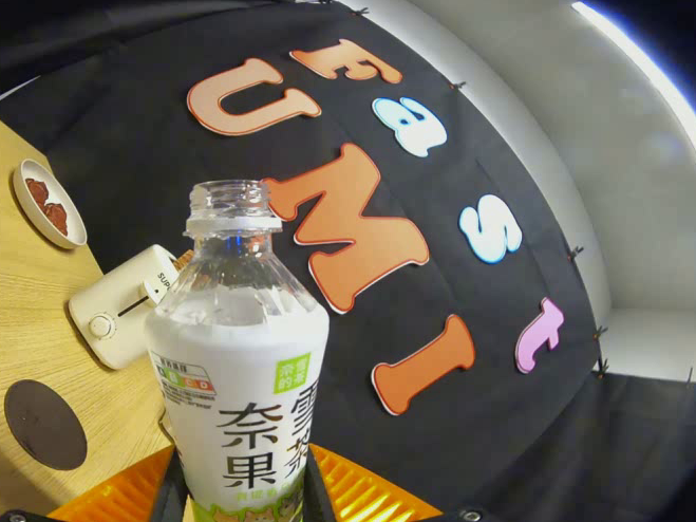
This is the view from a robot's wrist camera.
Query: Find the depth of the juice bottle at pixel (x=241, y=376).
A. 0.077 m
B. 0.036 m
C. 0.008 m
D. 0.017 m
Result: A. 0.077 m
Query: Find the depth of the small toaster at pixel (x=121, y=304).
A. 0.457 m
B. 0.324 m
Result: B. 0.324 m
Query: Find the depth of the point at (x=114, y=79).
A. 1.122 m
B. 0.587 m
Result: B. 0.587 m
